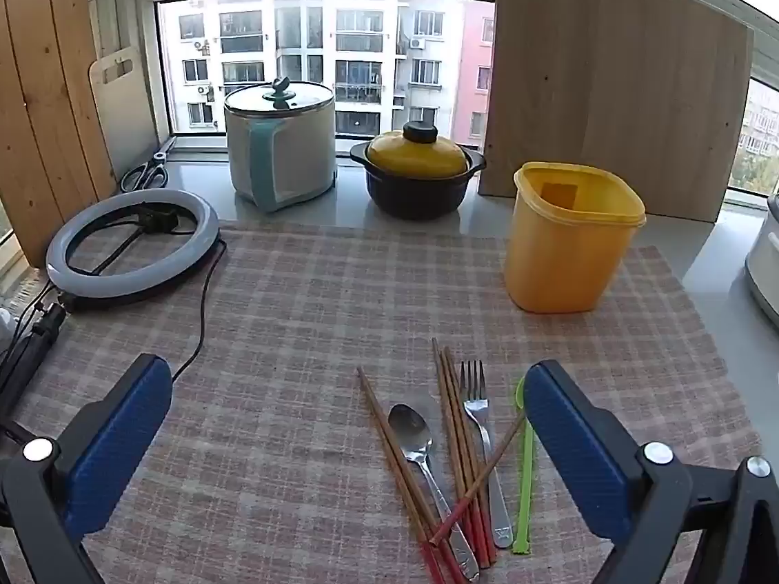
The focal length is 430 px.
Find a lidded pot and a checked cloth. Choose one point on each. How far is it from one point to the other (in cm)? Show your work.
Lidded pot: at (282, 150), depth ≈ 56.9 cm
Checked cloth: at (272, 357), depth ≈ 40.3 cm
Gap across the image ≈ 23.8 cm
Depth gap = 56.9 − 40.3 = 16.6 cm
Distance = √(gap across the image² + depth gap²) = √(23.8² + 16.6²) = 29.0 cm
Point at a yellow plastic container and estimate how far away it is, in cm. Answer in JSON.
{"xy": [569, 236], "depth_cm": 37.5}
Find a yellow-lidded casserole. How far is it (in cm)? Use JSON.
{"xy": [417, 171], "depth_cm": 56.6}
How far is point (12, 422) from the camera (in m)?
0.28
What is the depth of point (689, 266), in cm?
51.8
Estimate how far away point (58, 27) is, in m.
0.46
